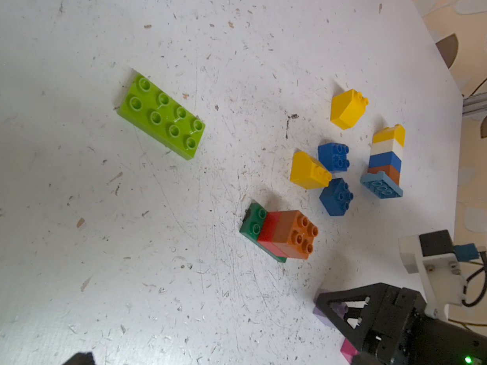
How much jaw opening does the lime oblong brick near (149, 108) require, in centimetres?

I'd estimate 3.4cm.

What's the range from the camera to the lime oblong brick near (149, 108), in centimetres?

Somewhere near 19.4cm.

